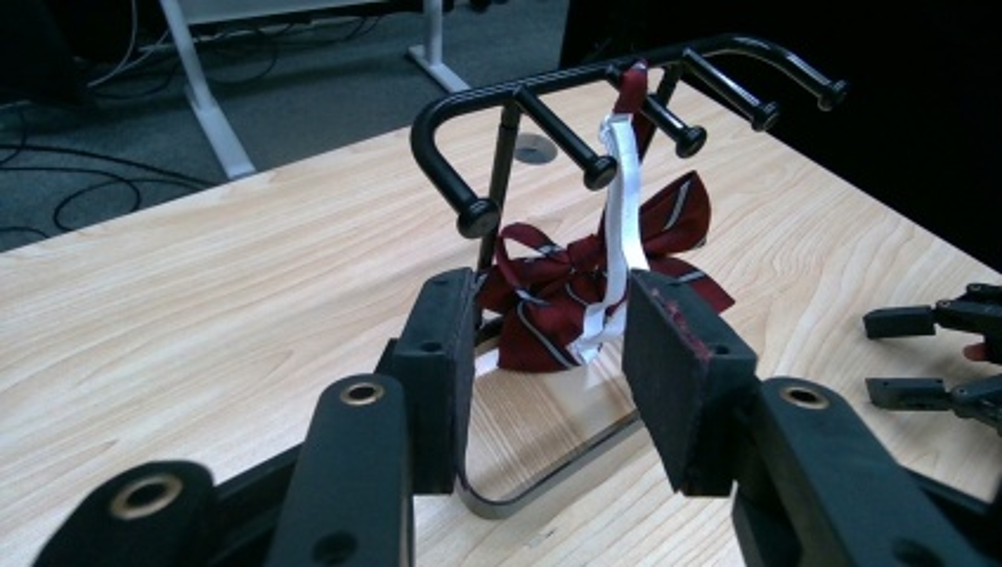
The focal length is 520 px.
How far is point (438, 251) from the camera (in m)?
0.389
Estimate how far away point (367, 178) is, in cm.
43.2
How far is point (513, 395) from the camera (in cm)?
30.8
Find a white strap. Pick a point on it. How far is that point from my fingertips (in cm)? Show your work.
Where the fingertips would meet: pixel (545, 318), depth ≈ 11.4 cm
White strap: pixel (625, 249), depth ≈ 20.5 cm
Forward = object depth - fingertip depth = 20.5 - 11.4 = 9.1 cm
Right of the fingertips ≈ 4.0 cm
Down from the fingertips ≈ -2.1 cm
Straight-line distance = √(forward² + right² + down²) = √(9.1² + 4.0² + (-2.1)²) = 10.2 cm
